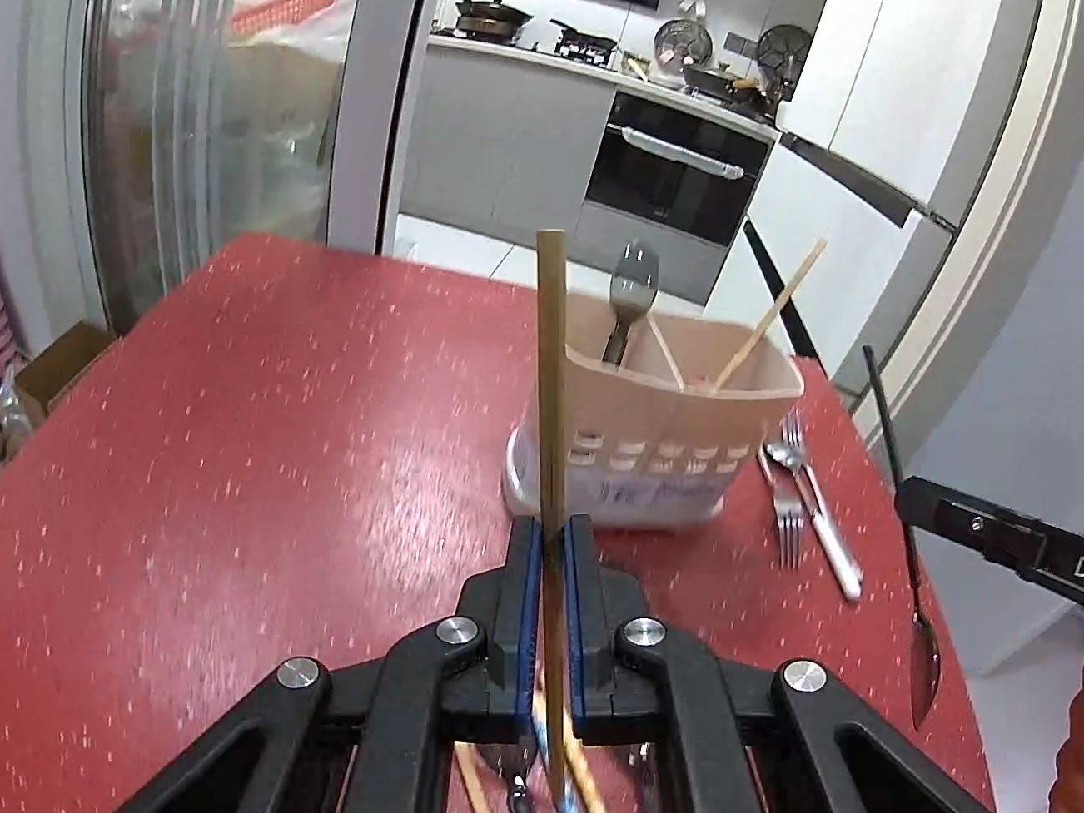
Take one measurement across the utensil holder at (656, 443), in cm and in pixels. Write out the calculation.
Actual size ≈ 14.0 cm
Opposite edges: (680, 526), (685, 317)
Size in pixels = √((685 - 680)² + (526 - 317)²) = 209 px
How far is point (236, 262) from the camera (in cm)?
48.5
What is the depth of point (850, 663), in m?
0.284
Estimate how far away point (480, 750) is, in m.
0.206
